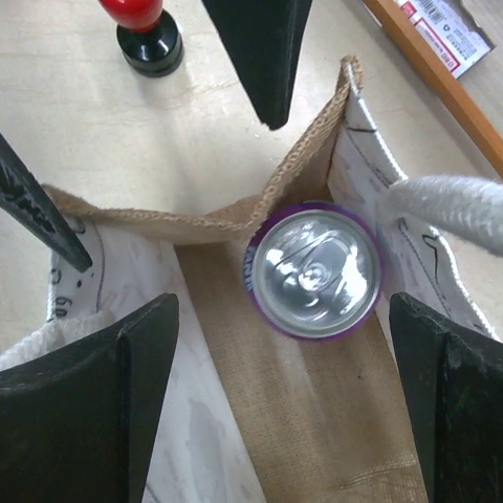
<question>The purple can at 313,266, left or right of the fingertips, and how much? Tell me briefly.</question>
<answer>For the purple can at 313,266: 0.5 in to the right.</answer>
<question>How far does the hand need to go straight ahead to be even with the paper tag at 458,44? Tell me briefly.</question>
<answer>Approx. 8.4 in.</answer>
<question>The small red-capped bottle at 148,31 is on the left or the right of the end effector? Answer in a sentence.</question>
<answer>It's left for the small red-capped bottle at 148,31.</answer>
